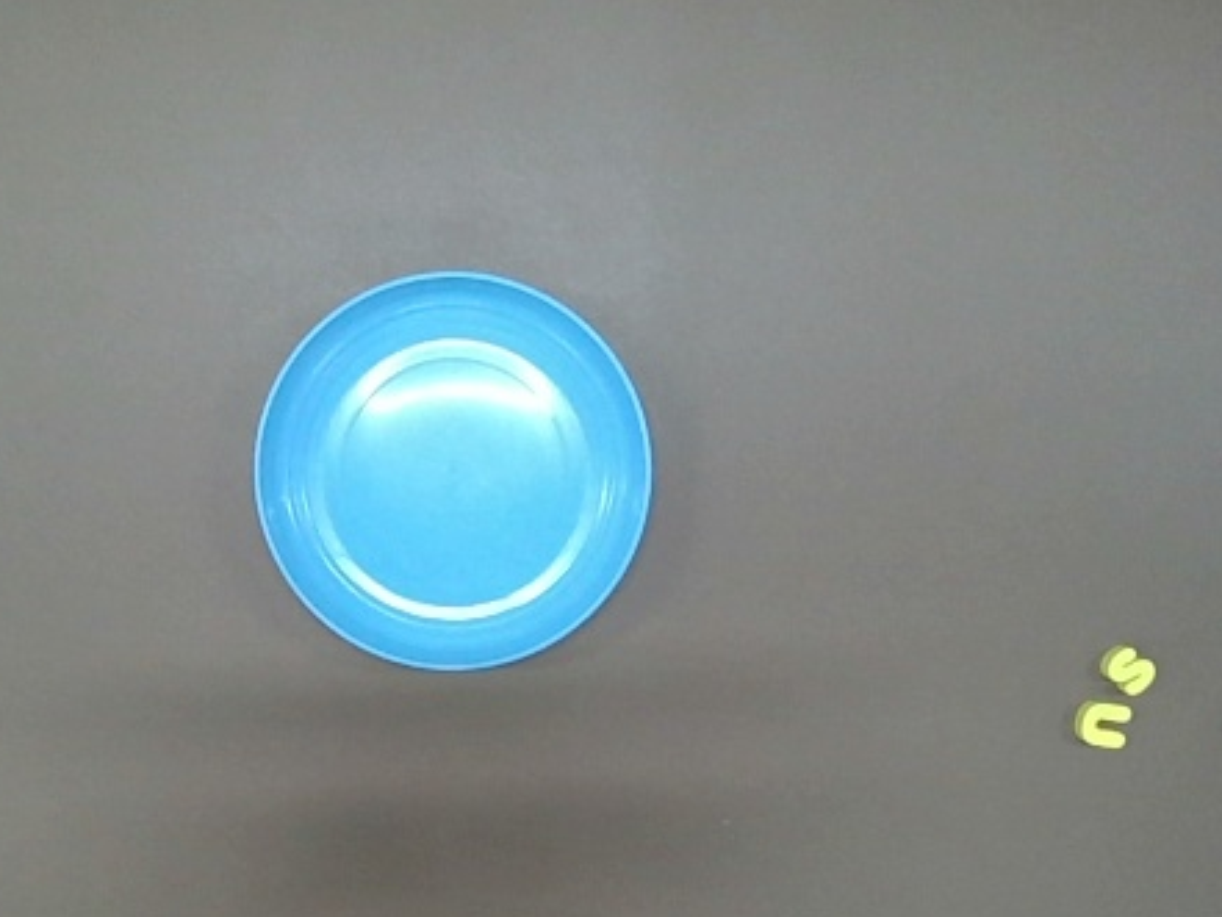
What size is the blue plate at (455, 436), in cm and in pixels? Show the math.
Actual size ≈ 19.7 cm
Edges: (313, 331), (594, 611)
Size in pixels = sqrt((594 - 313)^2 + (611 - 331)^2) = 397 px
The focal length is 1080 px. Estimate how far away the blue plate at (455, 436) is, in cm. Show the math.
Distance from the camera = focal length * actual size / size in pixels = 1080 * 19.7 / 397 = 53.6 cm
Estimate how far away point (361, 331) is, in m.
0.536
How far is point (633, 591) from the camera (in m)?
0.563
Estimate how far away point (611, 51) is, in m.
0.527
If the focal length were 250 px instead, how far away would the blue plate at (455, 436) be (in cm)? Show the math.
Distance from the camera = focal length * actual size / size in pixels = 250 * 19.7 / 397 = 12.4 cm
